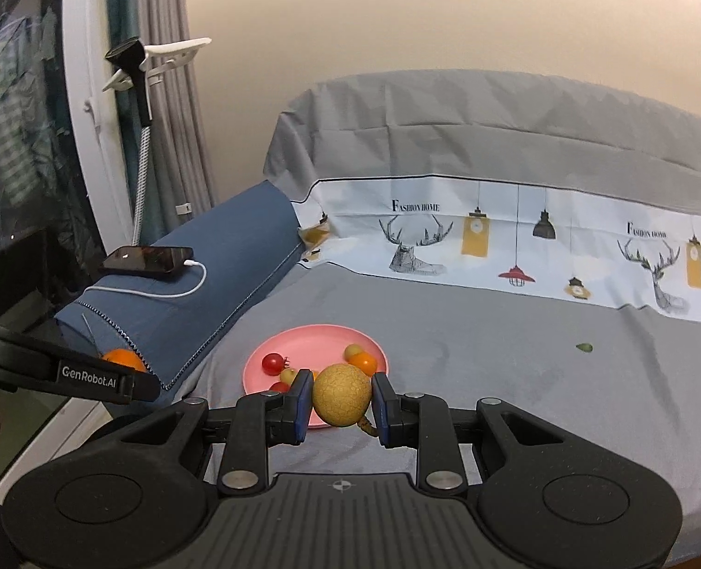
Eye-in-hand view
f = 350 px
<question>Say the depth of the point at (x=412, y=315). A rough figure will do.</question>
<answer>597 mm</answer>
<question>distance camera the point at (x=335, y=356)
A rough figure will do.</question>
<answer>507 mm</answer>
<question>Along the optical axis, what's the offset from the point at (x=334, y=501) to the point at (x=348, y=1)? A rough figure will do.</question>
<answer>685 mm</answer>
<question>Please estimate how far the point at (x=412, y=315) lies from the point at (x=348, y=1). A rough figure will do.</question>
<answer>868 mm</answer>
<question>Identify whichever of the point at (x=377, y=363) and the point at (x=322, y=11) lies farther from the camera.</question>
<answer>The point at (x=322, y=11)</answer>
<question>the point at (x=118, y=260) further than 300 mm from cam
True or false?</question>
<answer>True</answer>
